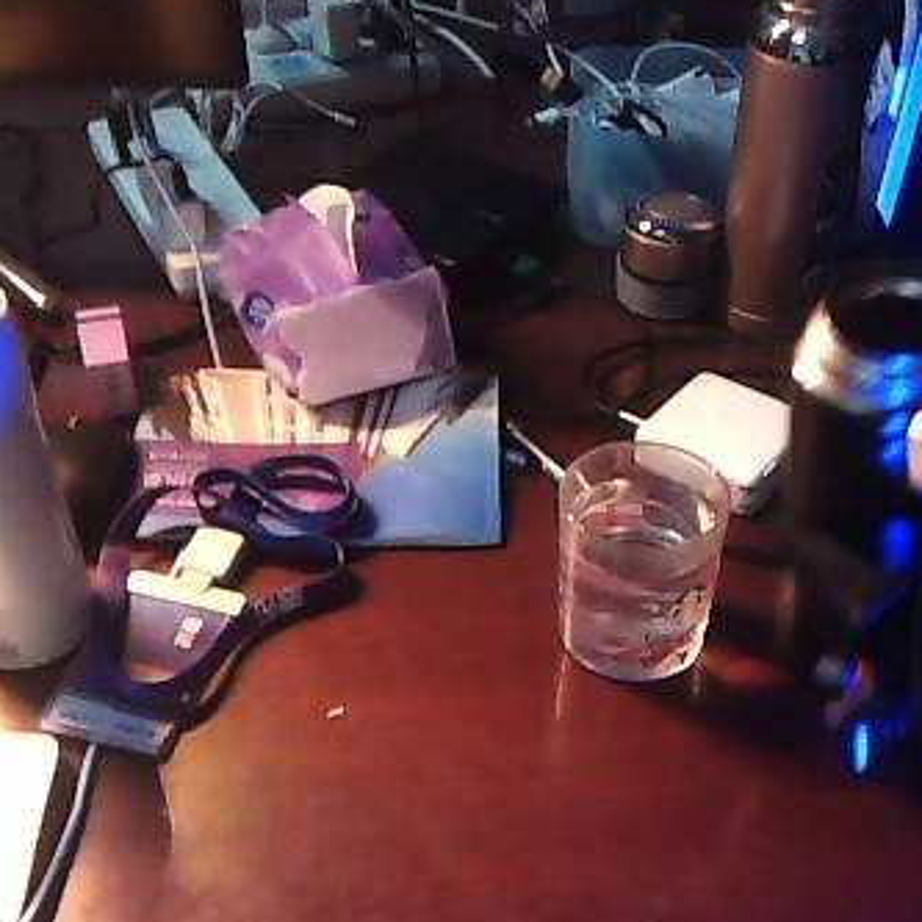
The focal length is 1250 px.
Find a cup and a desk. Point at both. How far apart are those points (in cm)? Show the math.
Cup: at (640, 563), depth ≈ 56.2 cm
Desk: at (477, 890), depth ≈ 53.0 cm
Gap in the image plane ≈ 15.6 cm
Depth gap = 56.2 − 53.0 = 3.2 cm
Straight-line distance = √(gap in the image plane² + depth gap²) = √(15.6² + 3.2²) = 15.9 cm
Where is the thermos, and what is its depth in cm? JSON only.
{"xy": [862, 463], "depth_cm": 42.4}
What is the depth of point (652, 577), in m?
0.566
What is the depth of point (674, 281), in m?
0.830
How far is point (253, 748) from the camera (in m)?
0.579
